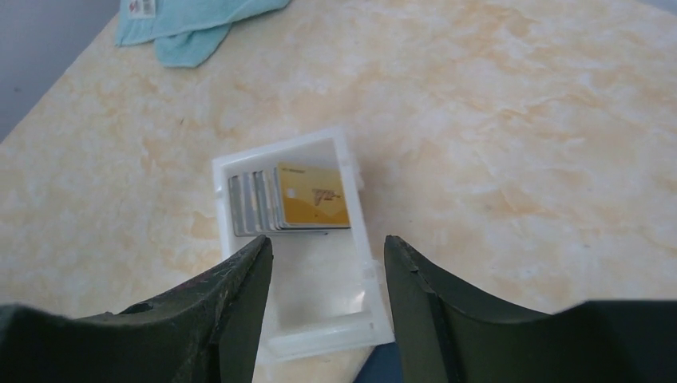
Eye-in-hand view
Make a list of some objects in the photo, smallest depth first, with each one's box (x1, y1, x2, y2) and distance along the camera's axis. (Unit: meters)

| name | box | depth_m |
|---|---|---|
| yellow card | [278, 163, 350, 227] | 0.303 |
| white plastic tray | [212, 128, 394, 364] | 0.334 |
| light blue cloth | [116, 0, 290, 67] | 0.424 |

